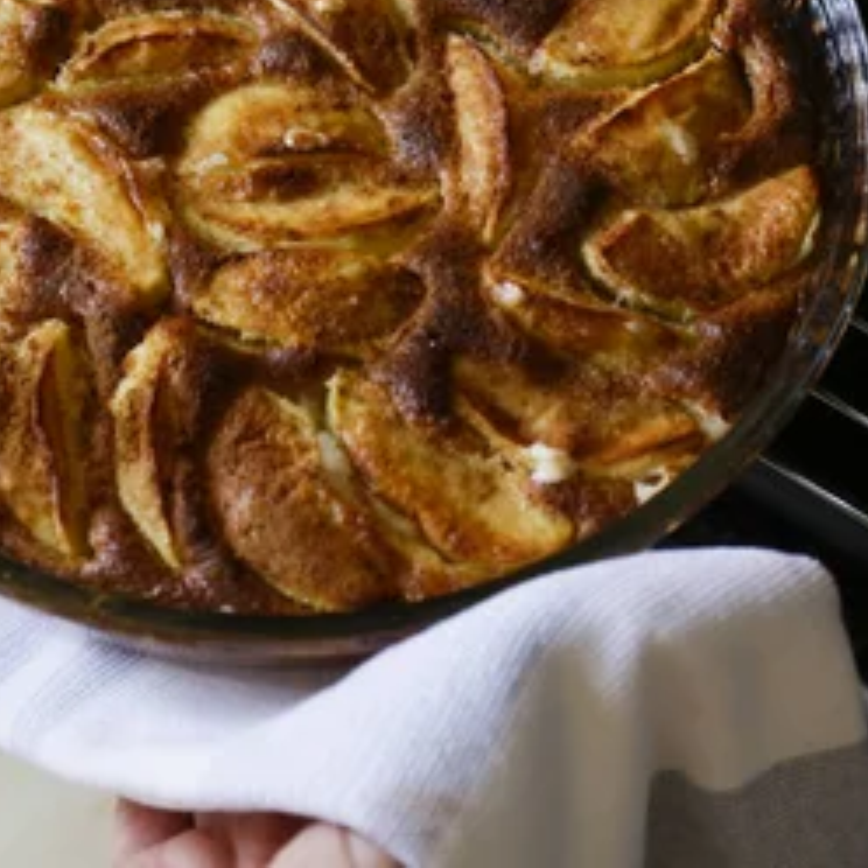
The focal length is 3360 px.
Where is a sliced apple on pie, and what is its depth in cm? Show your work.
Pixel: (292, 169)
Opposite edges: (180, 159), (435, 190)
Span in the image = sqrt((435 - 180)**2 + (190 - 159)**2) = 257 px
True span ~ 6.0 cm
Depth = focal length * true span / span in the image = 3360 * 6.0 / 257 = 78.4 cm
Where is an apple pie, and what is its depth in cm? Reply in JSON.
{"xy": [285, 180], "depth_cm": 78.5}
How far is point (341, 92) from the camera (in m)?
0.800
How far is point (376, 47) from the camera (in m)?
0.802
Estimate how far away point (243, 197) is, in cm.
78.5
